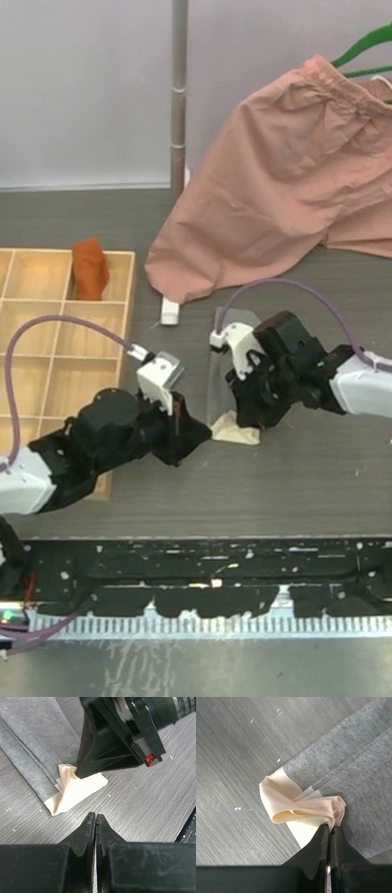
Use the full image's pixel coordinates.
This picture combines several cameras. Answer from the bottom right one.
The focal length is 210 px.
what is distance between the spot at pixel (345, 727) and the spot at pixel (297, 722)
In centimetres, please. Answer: About 3.5 cm.
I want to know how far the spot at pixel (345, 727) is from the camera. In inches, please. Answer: The spot at pixel (345, 727) sits about 5.5 in away.
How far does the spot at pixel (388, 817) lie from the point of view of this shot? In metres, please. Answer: 0.135 m.
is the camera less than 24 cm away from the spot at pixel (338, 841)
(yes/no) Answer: Yes.
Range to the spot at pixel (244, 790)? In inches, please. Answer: Maybe 7.2 in.
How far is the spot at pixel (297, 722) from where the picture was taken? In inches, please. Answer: Around 6.0 in.
